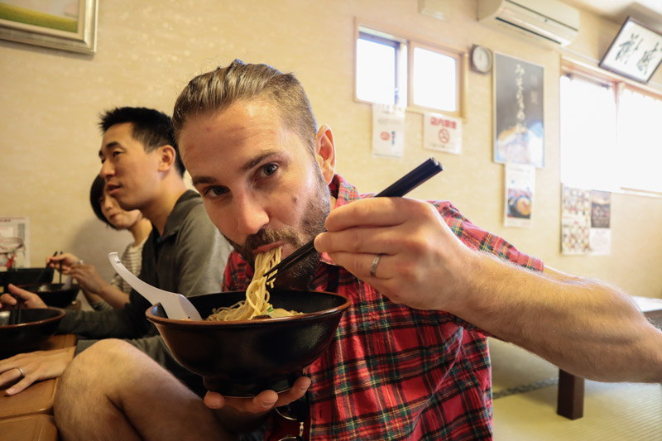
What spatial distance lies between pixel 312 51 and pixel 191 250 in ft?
8.51

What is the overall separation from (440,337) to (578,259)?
5133mm

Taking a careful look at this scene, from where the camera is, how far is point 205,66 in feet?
10.3

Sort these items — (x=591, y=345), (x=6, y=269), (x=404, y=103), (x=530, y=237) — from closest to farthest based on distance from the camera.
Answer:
(x=591, y=345) < (x=6, y=269) < (x=404, y=103) < (x=530, y=237)

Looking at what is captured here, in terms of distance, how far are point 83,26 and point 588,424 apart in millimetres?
4396

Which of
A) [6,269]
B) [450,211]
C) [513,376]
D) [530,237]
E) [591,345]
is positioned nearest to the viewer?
[591,345]

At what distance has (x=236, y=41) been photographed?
10.8 ft

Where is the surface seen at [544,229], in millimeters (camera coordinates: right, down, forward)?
(2711, 116, 4879)

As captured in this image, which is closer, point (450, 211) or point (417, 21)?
point (450, 211)

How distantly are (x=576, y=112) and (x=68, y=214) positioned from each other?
19.8 ft

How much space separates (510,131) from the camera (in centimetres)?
466

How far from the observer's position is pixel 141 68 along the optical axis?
2982 millimetres

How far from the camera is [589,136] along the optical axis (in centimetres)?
541

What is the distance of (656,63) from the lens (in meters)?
5.61

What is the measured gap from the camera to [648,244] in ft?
19.2

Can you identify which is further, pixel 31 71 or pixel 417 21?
pixel 417 21

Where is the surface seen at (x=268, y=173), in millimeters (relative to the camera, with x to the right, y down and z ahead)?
(-169, -128, 1038)

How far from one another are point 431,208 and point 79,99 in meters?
3.07

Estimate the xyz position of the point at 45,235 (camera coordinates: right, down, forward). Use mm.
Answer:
(-2078, 108, 2787)

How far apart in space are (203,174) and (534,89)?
501cm

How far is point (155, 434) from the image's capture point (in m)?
1.09

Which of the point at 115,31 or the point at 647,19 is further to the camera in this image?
the point at 647,19

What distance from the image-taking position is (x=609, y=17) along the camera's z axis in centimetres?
534
